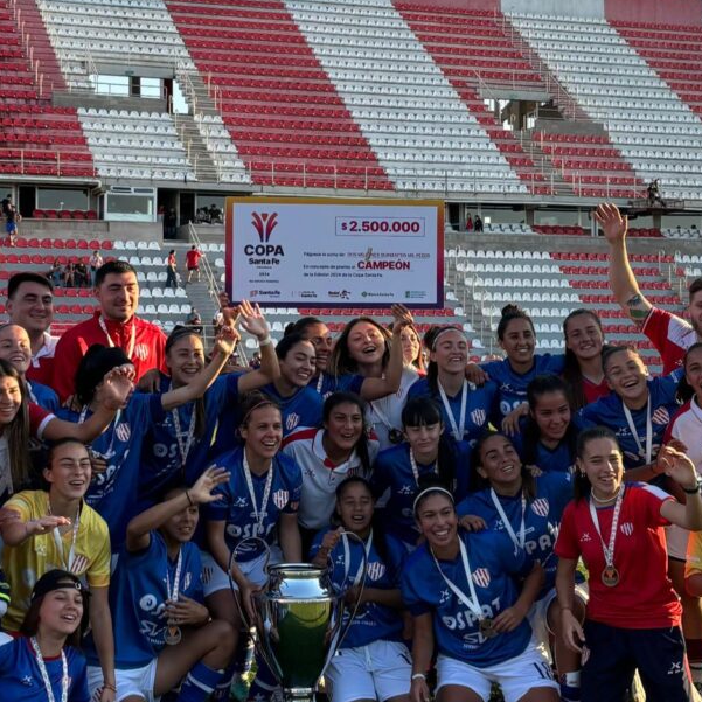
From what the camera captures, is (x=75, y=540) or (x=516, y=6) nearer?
(x=75, y=540)

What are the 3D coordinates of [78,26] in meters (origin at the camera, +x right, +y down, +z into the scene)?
(-7.00, -8.36, 31.70)

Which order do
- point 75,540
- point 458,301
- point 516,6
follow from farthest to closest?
point 516,6, point 458,301, point 75,540

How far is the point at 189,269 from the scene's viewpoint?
2604cm

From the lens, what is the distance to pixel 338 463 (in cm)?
586

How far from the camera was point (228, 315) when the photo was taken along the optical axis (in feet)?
19.6

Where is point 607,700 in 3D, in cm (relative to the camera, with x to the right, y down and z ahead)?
(105, 143, 515)

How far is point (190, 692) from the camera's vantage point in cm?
533

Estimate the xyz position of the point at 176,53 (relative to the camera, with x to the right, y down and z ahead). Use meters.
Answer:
(-4.49, -7.68, 31.84)

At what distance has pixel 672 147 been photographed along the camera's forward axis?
3433 cm

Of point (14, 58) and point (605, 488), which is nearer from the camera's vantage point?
point (605, 488)

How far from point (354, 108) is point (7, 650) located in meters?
28.8

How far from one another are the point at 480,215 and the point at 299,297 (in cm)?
1862

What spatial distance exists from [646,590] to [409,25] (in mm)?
32547

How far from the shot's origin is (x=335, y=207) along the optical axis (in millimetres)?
14344

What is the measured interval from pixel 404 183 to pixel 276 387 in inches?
956

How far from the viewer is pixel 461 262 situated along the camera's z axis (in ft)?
95.4

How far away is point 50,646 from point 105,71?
28.0 metres

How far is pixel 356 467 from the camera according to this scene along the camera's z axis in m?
5.93

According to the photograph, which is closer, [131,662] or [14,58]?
[131,662]

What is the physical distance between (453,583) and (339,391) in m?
1.09

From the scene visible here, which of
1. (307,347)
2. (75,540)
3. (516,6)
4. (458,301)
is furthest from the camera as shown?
(516,6)

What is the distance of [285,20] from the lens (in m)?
34.7
